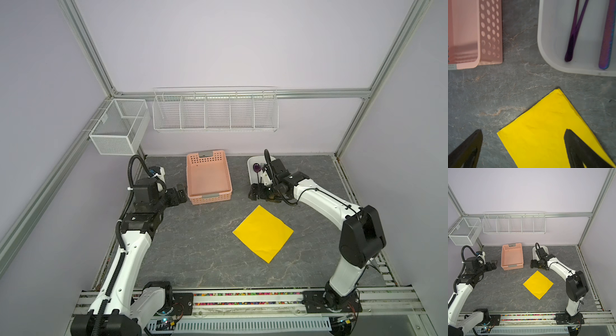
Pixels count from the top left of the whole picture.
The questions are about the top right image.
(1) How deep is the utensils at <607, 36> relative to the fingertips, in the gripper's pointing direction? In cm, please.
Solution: 10.0 cm along the approach axis.
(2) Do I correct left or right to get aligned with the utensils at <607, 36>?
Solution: Right, judging by the image.
